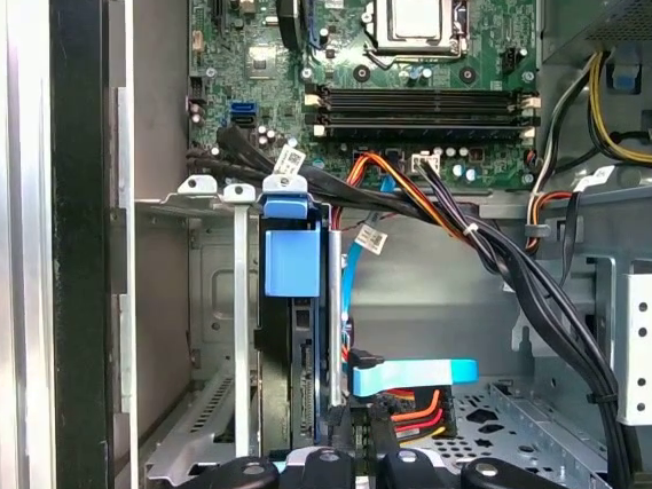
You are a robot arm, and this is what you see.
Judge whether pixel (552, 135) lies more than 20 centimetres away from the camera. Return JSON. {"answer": true}
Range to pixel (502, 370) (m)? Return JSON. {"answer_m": 0.340}
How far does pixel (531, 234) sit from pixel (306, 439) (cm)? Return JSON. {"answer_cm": 20.3}
